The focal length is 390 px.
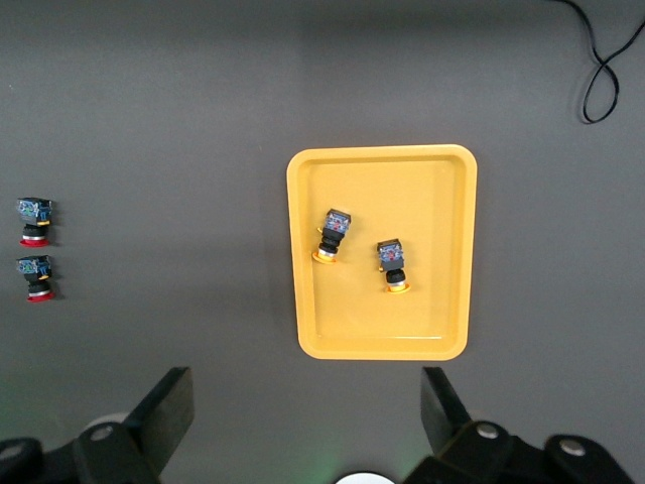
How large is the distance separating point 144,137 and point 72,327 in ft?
1.25

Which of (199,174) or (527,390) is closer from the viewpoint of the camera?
(199,174)

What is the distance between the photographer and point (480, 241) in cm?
58.9

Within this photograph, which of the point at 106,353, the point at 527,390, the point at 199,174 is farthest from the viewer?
the point at 106,353

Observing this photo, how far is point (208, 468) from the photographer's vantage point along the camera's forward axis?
762mm

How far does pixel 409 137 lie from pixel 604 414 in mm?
564

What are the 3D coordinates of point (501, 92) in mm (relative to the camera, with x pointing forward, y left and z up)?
(531, -241, 207)

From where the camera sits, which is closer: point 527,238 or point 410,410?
point 527,238

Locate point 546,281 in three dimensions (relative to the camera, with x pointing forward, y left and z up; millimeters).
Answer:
(594, -340, -59)

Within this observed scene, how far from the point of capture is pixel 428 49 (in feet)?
1.73

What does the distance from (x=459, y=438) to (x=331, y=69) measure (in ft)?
1.74

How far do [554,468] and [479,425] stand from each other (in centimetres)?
2.0

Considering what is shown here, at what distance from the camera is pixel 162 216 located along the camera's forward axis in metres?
0.63

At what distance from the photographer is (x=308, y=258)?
2.002 feet

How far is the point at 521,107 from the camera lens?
1.749 ft

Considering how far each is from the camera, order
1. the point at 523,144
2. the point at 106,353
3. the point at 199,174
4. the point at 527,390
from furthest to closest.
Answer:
1. the point at 106,353
2. the point at 527,390
3. the point at 199,174
4. the point at 523,144

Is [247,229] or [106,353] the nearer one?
[247,229]

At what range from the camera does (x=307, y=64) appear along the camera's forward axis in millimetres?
546

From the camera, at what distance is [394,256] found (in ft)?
1.89

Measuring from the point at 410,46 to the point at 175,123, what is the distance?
0.36m

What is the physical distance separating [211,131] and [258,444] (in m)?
0.57

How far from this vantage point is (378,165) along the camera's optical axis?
0.57 metres

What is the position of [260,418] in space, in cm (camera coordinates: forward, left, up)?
(71.7, 12.0, -32.4)
